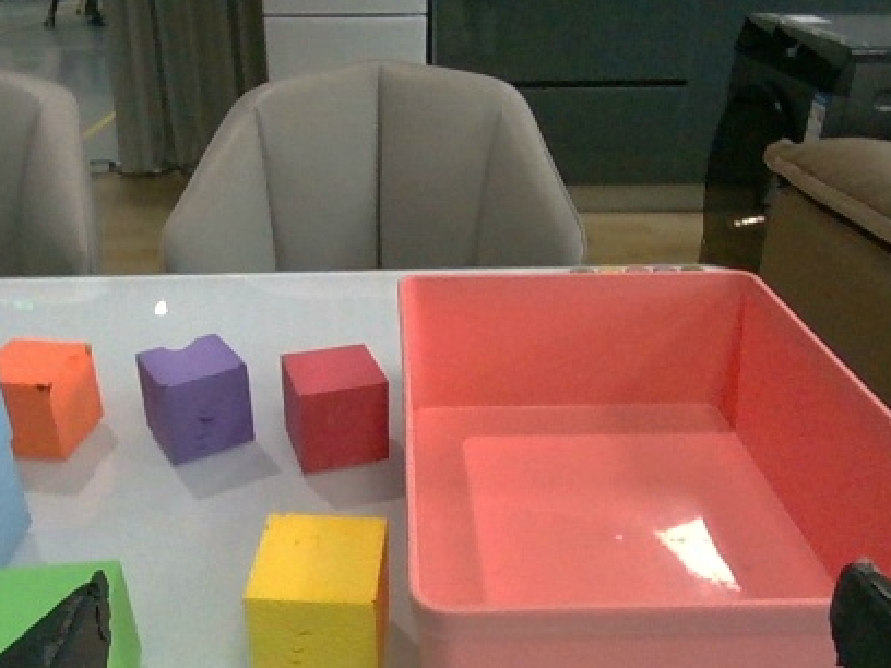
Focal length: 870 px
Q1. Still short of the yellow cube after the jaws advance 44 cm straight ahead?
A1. No

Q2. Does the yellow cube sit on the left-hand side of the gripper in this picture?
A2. Yes

